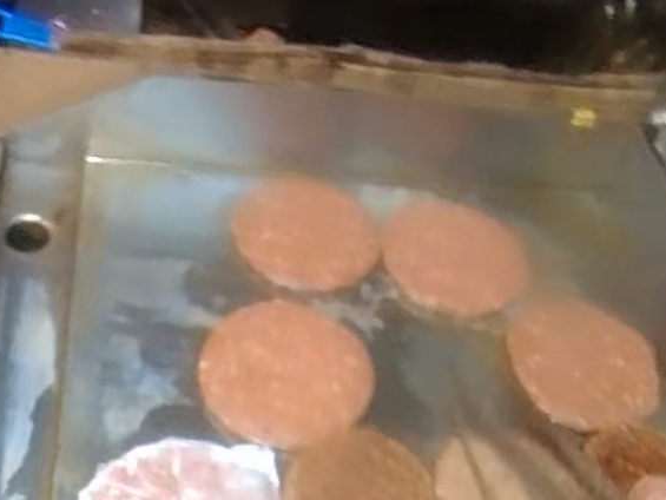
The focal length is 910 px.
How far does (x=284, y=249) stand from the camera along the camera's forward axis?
2.046ft

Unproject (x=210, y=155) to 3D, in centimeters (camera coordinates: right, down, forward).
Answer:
(-8.9, -6.9, 65.8)

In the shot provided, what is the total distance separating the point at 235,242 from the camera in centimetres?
62.3

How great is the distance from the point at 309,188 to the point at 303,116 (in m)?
0.053

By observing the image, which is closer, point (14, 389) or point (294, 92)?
point (14, 389)

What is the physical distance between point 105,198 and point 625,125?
37.6 centimetres

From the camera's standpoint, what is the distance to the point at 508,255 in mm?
645

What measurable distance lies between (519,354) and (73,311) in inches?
11.40

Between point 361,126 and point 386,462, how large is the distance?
0.824ft

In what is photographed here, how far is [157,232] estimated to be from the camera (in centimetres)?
62.6

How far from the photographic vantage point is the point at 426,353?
603 mm

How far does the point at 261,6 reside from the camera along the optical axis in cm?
93.0

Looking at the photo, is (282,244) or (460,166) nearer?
(282,244)

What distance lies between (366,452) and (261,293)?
13.3 cm

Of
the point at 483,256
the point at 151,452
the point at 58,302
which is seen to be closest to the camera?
the point at 151,452

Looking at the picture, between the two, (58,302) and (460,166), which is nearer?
(58,302)

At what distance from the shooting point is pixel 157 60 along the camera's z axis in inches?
24.61

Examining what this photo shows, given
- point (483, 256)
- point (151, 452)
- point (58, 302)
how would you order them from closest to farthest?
point (151, 452) < point (58, 302) < point (483, 256)

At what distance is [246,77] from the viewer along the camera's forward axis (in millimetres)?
635

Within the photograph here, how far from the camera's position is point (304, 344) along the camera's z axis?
57.2 cm

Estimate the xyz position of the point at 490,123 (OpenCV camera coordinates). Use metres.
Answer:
(0.116, -0.093, 0.675)

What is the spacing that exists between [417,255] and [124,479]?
25.8 cm

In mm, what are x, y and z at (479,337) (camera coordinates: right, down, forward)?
(97, 59, 613)
